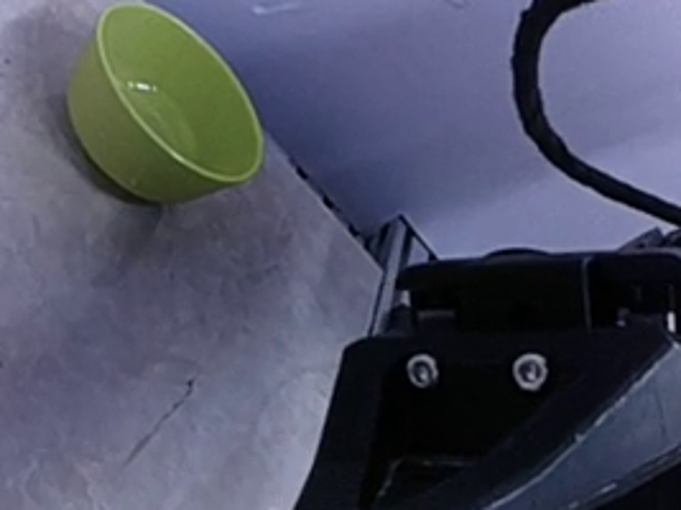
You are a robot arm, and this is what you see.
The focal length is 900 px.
Prompt: What depth would a depth sensor at the camera report for the point at x=164, y=1?
(A) 661 millimeters (B) 438 millimeters
Response: A

Prompt: What's the straight distance from the point at x=261, y=363 over to the point at x=618, y=414?
(A) 345 millimeters (B) 139 millimeters (C) 219 millimeters (D) 543 millimeters
Response: A

Prompt: please estimate depth for the point at x=187, y=182
(A) 620 millimeters (B) 424 millimeters
Response: B

Prompt: Is it the point at x=618, y=414 or the point at x=261, y=363 that's farther from the camera?
(A) the point at x=618, y=414 (B) the point at x=261, y=363
Response: B

Prompt: Compute the depth of the point at x=554, y=424 in camera coordinates.
(A) 129 millimeters (B) 63 millimeters
Response: A

